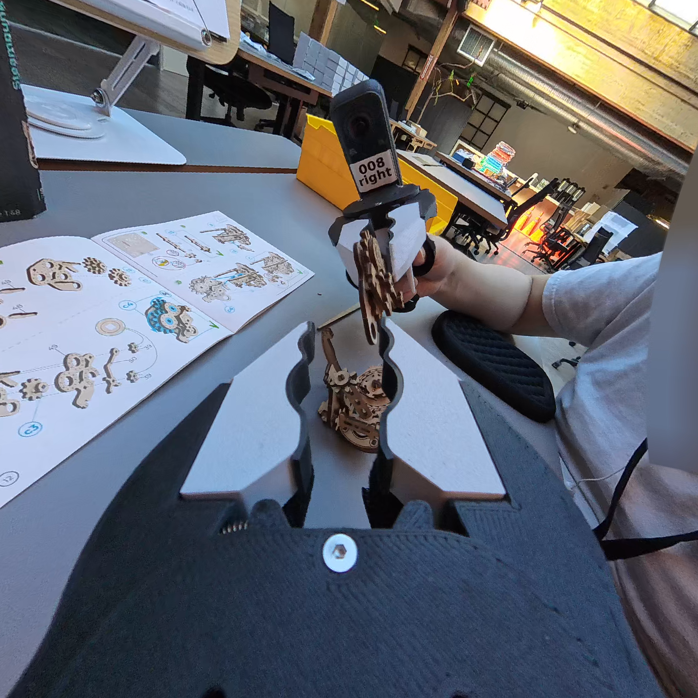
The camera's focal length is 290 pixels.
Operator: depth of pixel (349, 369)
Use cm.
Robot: roughly 27.3 centimetres
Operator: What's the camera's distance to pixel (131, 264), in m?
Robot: roughly 0.242 metres
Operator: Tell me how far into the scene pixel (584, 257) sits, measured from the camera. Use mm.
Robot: roughly 3807 millimetres
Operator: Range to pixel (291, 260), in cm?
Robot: roughly 35.7 centimetres
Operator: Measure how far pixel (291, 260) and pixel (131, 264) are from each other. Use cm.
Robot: roughly 16.4 centimetres
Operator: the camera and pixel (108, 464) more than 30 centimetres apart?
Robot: no
